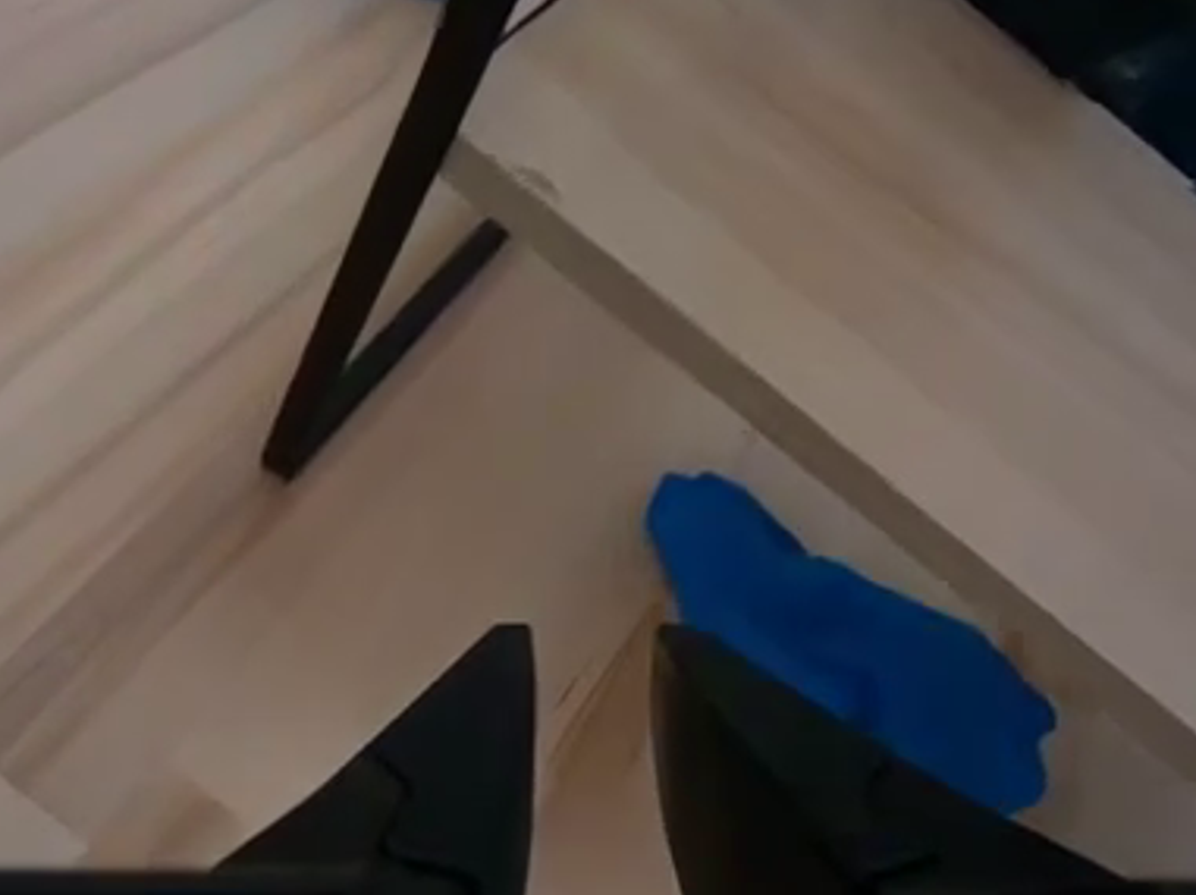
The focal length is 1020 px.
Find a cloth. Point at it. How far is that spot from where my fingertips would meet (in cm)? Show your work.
Where the fingertips would meet: at (597, 682), depth ≈ 11.0 cm
Cloth: at (867, 651), depth ≈ 34.2 cm
Ahead = object depth - fingertip depth = 34.2 - 11.0 = 23.2 cm
Right of the fingertips ≈ 11.3 cm
Down from the fingertips ≈ 3.0 cm
Distance = sqrt(ahead^2 + right^2 + down^2) = sqrt(23.2^2 + 11.3^2 + 3.0^2) = 26.0 cm
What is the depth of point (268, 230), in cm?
34.6
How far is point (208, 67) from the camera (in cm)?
36.8
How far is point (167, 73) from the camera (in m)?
0.359
